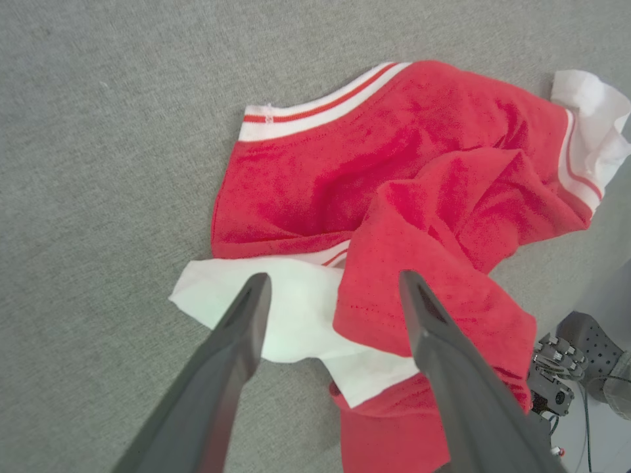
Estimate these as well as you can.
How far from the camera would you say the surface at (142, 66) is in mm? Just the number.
167
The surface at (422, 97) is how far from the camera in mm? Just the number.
186
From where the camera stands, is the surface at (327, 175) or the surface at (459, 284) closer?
surface at (459, 284)
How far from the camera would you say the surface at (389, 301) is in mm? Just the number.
127
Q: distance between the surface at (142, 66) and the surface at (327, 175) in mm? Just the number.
111
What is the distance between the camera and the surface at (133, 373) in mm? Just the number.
168
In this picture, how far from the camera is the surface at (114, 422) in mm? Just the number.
168
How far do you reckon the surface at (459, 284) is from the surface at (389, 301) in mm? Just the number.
31
